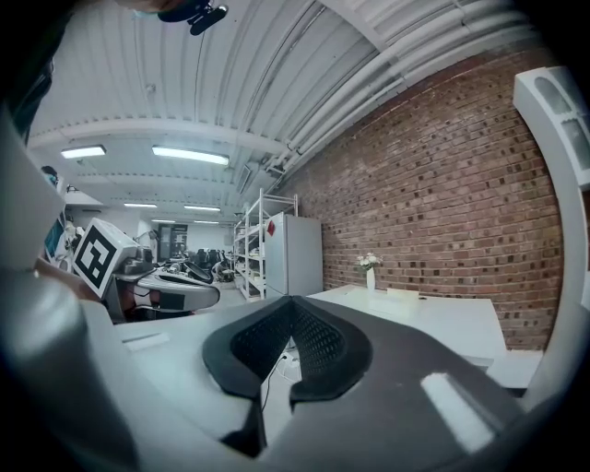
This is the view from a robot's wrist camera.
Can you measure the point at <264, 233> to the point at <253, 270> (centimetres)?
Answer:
90.3 cm
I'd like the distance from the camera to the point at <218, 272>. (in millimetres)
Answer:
4059 mm
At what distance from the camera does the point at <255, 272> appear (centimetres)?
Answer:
223.3 cm
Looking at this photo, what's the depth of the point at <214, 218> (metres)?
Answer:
4.529 m
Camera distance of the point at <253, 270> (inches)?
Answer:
94.3 in
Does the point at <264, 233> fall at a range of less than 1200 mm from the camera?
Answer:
no
